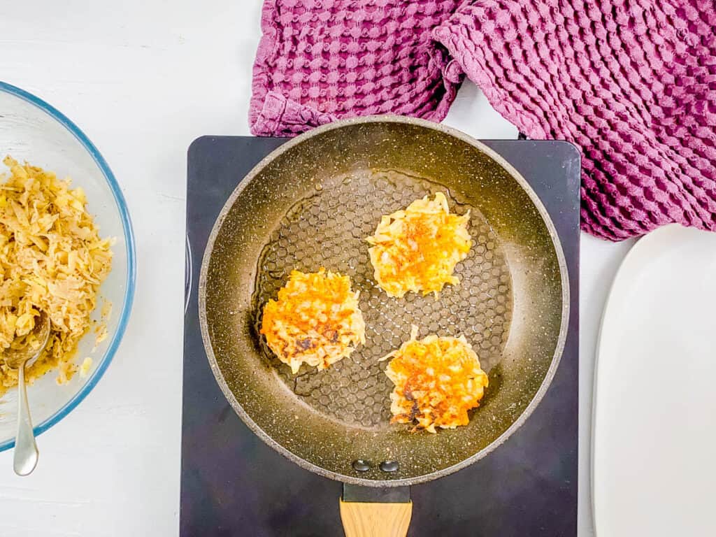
60 centimetres of clearance, enough for the pan interior located at x=331, y=236? Return JSON.
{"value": true}

60 centimetres of clearance, enough for the pan rim located at x=499, y=438? Return JSON.
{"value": true}

4 centimetres of clearance, enough for the potato pancake located at x=435, y=382? Return JSON.
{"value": false}

Straight-line distance, the potato pancake located at x=435, y=382 to the pan interior located at x=331, y=236, in centimetres? Return JSON.
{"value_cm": 13.8}

